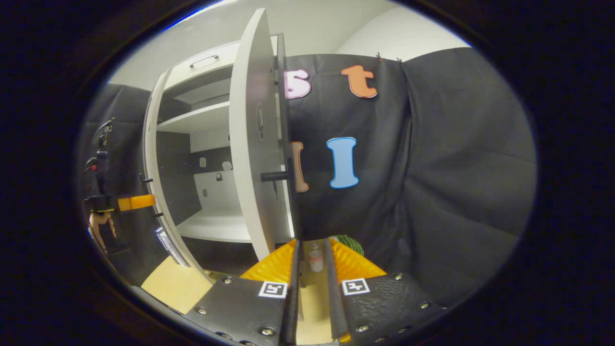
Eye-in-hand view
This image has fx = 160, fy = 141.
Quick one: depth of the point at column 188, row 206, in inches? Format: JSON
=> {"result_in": 20.4}
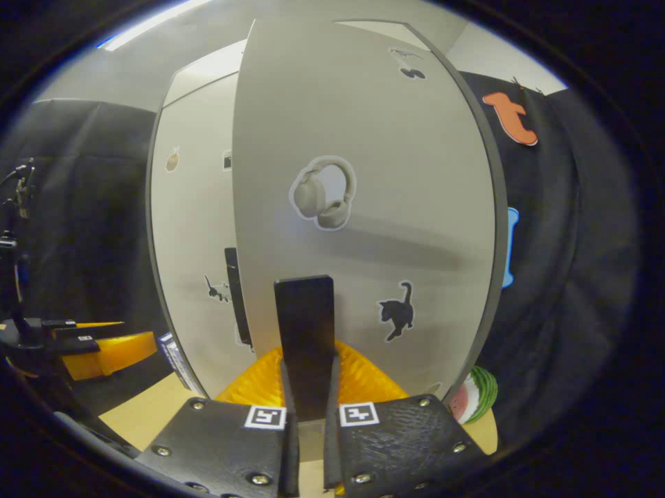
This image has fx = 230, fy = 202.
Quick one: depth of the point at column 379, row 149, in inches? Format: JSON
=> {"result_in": 5.2}
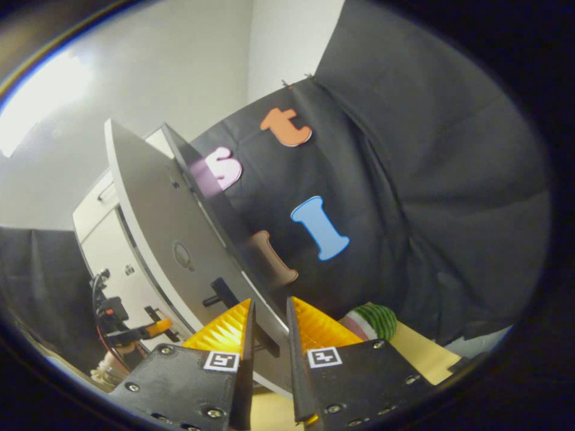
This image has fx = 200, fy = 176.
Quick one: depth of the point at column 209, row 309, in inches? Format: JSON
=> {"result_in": 6.3}
